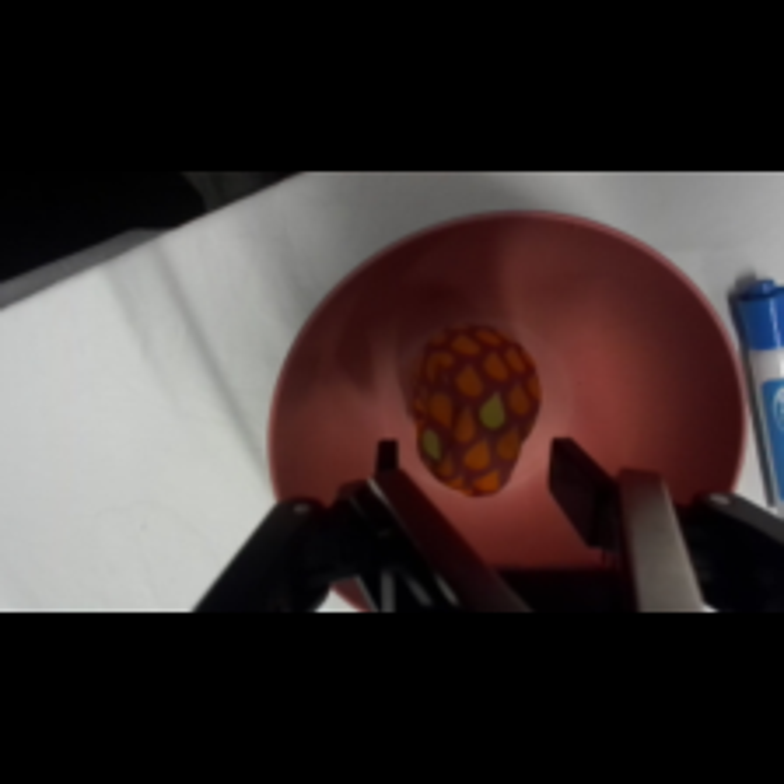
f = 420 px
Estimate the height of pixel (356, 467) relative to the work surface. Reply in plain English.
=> Measured up from the work surface, pixel (356, 467) is at 0.020 m.
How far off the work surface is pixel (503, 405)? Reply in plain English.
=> Relative to the work surface, the height of pixel (503, 405) is 0.056 m.
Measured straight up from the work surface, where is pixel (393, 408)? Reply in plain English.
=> Pixel (393, 408) is 0.000 m above the work surface.
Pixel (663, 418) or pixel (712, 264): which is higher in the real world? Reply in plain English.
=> The one that's higher is pixel (663, 418).
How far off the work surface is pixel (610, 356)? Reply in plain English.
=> Measured up from the work surface, pixel (610, 356) is at 0.018 m.
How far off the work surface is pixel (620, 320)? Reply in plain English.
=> Measured up from the work surface, pixel (620, 320) is at 0.029 m.
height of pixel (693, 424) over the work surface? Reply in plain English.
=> Measured up from the work surface, pixel (693, 424) is at 0.045 m.
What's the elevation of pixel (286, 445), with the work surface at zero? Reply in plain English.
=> Measured up from the work surface, pixel (286, 445) is at 0.056 m.
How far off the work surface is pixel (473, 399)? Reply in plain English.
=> Relative to the work surface, the height of pixel (473, 399) is 0.059 m.
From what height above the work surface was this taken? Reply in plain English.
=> The camera is 0.204 m above the work surface.
